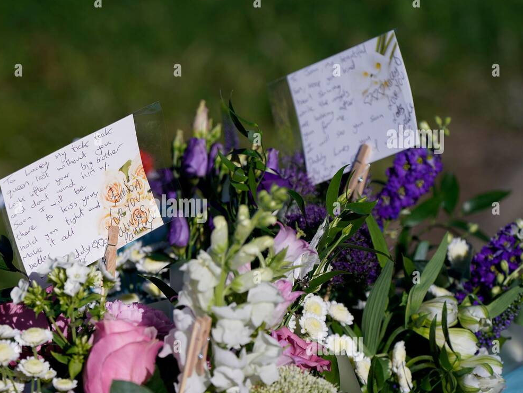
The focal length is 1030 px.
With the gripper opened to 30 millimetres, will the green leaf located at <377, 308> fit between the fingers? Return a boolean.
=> True
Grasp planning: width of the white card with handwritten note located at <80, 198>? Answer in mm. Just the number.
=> 101
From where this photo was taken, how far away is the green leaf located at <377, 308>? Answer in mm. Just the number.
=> 739
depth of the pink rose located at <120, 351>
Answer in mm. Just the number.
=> 604
